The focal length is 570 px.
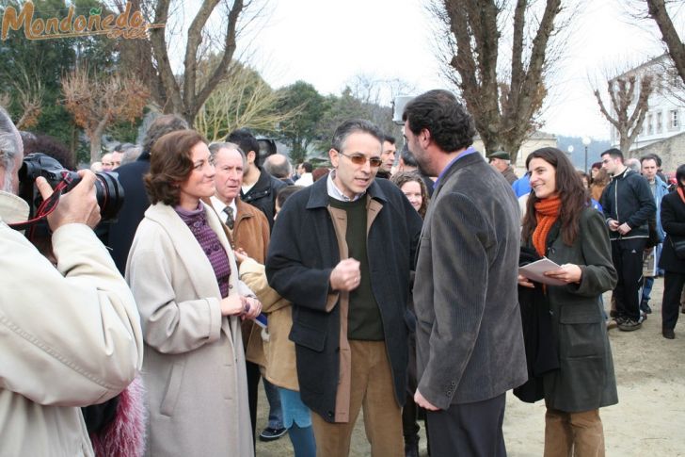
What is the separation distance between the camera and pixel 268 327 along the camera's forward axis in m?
3.16

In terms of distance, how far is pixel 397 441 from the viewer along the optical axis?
295cm

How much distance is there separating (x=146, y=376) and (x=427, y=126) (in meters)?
1.70

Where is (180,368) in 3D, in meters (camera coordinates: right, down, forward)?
(-0.73, 0.63, 2.55)

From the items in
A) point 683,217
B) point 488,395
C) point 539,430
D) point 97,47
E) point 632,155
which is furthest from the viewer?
point 632,155

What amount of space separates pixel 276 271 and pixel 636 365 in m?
4.75

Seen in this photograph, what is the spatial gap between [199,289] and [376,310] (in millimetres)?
888

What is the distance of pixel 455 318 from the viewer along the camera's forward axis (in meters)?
2.24

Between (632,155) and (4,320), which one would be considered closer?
(4,320)

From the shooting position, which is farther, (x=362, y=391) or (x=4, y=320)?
(x=362, y=391)

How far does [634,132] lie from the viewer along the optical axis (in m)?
35.5

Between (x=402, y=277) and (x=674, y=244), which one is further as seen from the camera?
(x=674, y=244)

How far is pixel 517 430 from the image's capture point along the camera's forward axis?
450cm

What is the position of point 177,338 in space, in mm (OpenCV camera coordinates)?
(-721, 481, 2480)

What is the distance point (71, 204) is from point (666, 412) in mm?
4971

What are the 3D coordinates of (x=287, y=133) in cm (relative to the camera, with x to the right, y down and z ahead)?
(-351, -607, 3625)

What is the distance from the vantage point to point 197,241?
266 centimetres

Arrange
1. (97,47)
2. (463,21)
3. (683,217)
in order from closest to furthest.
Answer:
(683,217), (463,21), (97,47)

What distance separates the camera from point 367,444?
430cm

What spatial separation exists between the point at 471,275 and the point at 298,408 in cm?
153

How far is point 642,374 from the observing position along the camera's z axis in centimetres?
570

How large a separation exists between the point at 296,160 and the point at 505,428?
3289cm

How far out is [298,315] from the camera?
2922mm
